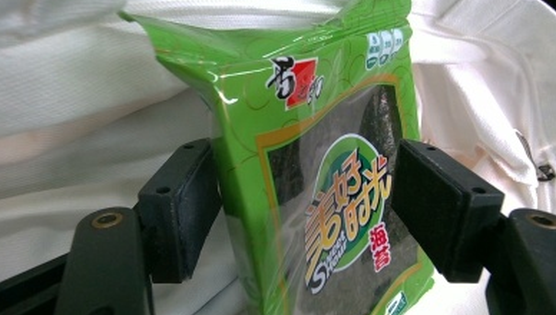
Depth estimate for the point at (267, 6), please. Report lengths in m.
0.114 m.
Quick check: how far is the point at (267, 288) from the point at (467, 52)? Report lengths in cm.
16.4 cm.
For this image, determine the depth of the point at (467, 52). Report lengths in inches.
6.6 in.
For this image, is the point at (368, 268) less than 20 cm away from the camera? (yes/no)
Yes.
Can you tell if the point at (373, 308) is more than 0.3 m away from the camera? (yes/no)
No.
